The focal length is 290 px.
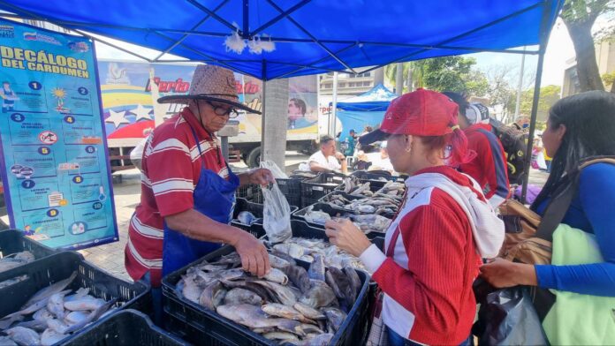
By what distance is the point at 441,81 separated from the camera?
24562 mm

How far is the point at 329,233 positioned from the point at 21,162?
112 inches

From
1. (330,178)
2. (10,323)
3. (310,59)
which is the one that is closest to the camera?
(10,323)

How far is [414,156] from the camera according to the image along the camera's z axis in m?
1.26

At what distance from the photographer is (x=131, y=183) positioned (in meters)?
9.31

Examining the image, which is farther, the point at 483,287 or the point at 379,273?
the point at 483,287

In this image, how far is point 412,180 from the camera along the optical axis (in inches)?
46.8

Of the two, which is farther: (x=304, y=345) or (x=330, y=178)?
(x=330, y=178)

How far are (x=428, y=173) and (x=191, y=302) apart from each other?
120 cm

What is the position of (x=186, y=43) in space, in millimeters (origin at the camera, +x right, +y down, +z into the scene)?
(-1341, -1429, 3234)

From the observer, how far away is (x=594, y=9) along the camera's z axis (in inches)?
352

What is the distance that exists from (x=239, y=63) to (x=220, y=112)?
2.24 m

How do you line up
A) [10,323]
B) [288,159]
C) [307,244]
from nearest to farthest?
[10,323]
[307,244]
[288,159]

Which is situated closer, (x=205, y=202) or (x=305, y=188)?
(x=205, y=202)

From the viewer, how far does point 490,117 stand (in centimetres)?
393

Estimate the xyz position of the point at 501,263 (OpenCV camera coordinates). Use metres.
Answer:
(0.98, 0.46, 1.48)

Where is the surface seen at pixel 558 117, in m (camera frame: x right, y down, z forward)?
(1.37, -0.30, 1.59)

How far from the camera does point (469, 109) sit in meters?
3.30

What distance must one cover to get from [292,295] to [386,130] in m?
0.94

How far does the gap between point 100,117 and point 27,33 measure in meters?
0.84

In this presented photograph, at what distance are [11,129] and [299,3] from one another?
2592mm

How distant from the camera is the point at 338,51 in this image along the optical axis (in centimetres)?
329

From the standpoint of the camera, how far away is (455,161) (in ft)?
4.23
